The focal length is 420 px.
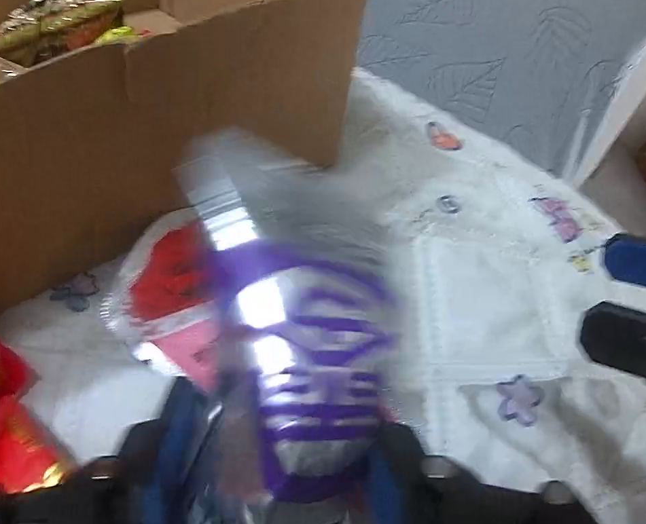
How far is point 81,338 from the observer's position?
4.83 inches

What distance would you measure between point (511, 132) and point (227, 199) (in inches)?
18.83

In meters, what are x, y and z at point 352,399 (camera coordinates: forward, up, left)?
(0.079, -0.027, -0.006)

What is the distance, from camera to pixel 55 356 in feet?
0.384

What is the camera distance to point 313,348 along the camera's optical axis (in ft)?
0.261

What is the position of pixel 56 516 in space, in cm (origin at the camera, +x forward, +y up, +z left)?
(5.4, -4.7, 4.7)

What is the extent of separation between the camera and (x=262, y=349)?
0.252 feet

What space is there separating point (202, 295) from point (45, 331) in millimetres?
59

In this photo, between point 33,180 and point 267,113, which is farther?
point 267,113

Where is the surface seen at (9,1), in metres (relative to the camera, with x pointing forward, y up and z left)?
(0.187, 0.190, 0.210)

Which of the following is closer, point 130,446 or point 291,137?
point 130,446

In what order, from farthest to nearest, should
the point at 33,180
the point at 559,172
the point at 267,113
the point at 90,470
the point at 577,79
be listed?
1. the point at 559,172
2. the point at 577,79
3. the point at 267,113
4. the point at 33,180
5. the point at 90,470

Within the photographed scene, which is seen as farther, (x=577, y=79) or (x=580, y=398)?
(x=577, y=79)

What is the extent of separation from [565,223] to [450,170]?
7.5cm

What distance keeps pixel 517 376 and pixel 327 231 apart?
0.103m

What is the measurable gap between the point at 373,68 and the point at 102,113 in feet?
1.580

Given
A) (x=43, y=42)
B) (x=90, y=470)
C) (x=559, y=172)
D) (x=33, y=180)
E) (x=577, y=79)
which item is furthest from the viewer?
(x=559, y=172)

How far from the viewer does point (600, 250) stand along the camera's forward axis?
0.661ft

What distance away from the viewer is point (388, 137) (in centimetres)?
20.5

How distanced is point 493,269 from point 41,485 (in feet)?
0.594

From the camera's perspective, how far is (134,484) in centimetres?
6.6

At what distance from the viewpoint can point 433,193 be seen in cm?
18.7

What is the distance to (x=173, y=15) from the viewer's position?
26.2 cm
